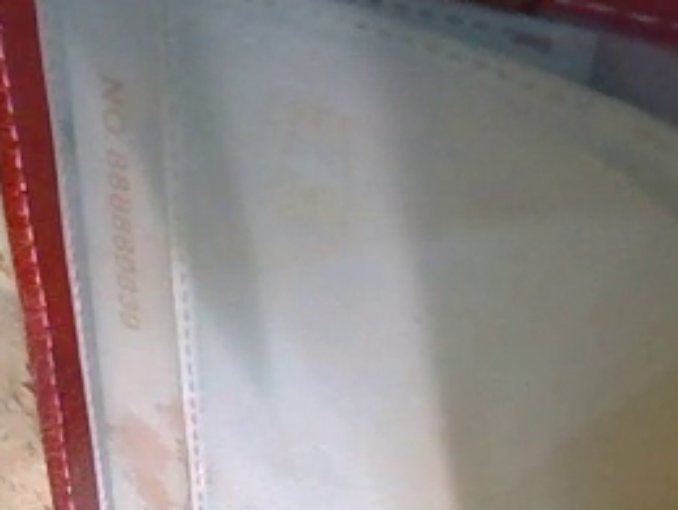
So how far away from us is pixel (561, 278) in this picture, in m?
0.07 meters.
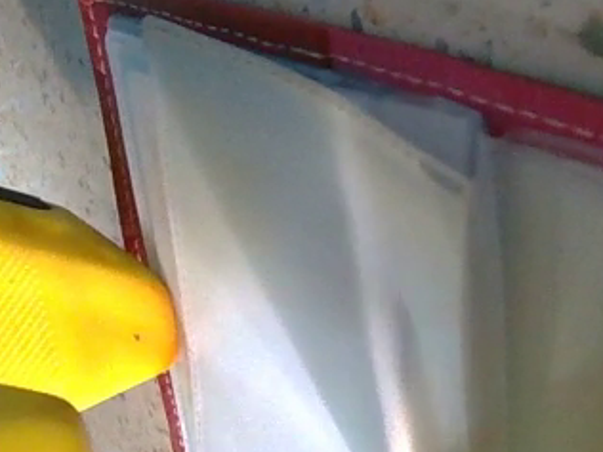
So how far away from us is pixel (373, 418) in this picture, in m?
0.09 meters.
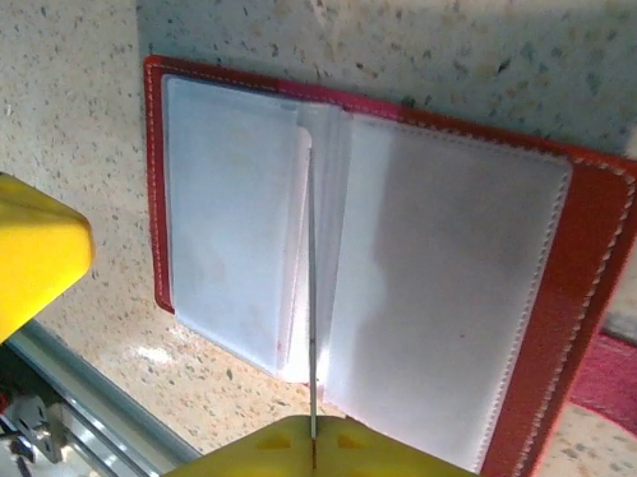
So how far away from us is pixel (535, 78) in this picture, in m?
0.11 meters.
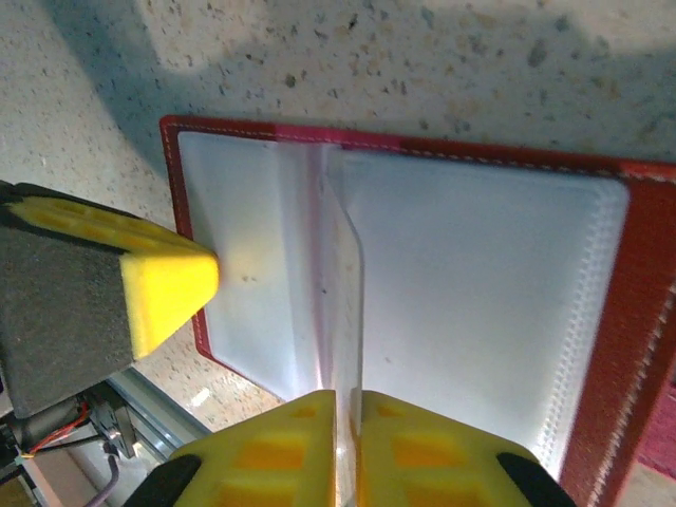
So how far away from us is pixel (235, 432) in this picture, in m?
0.07 meters.
